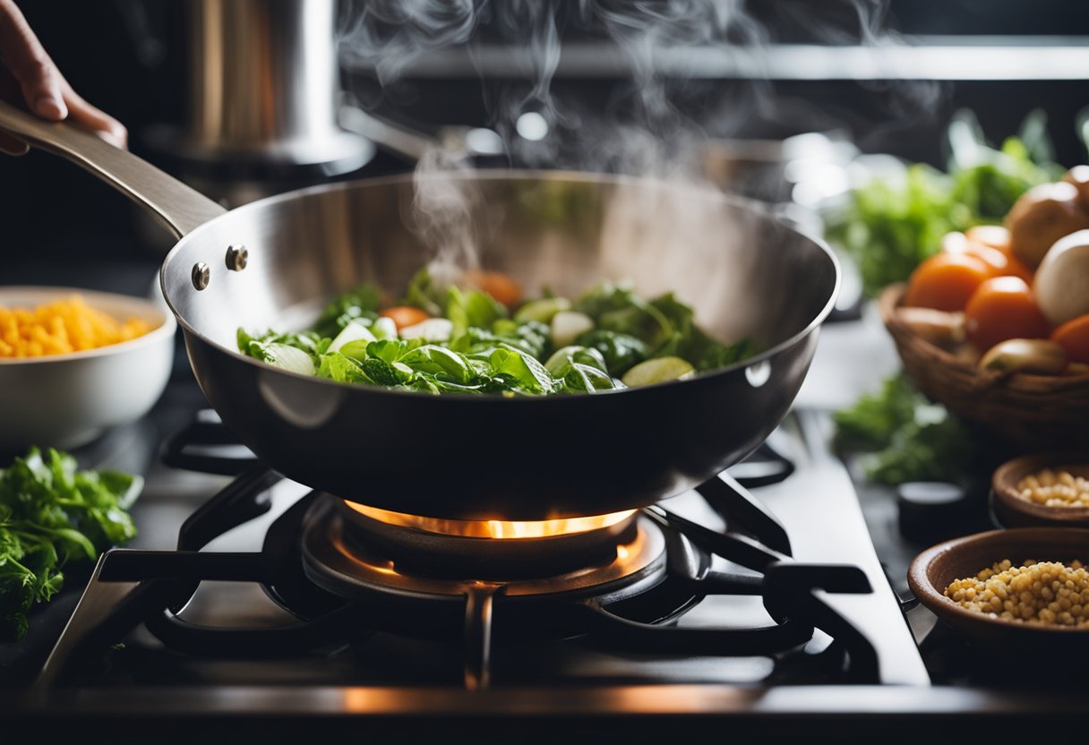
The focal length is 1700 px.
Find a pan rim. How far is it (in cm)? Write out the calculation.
Position in the image: (513, 174)
Edges: (159, 277), (840, 277)
Size in the image = 840 - 159 = 681 px
Actual size: about 31.2 cm
Distance = focal length * actual size / size in the image = 1700 * 31.2 / 681 = 77.9 cm
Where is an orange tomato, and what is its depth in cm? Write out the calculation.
Position in the image: (946, 281)
Edges: (904, 297), (988, 266)
Size in the image = sqrt((988 - 904)^2 + (297 - 266)^2) = 90 px
Actual size: about 4.3 cm
Distance = focal length * actual size / size in the image = 1700 * 4.3 / 90 = 81.2 cm
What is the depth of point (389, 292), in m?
0.827
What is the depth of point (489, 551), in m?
0.634
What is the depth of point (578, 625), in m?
0.625
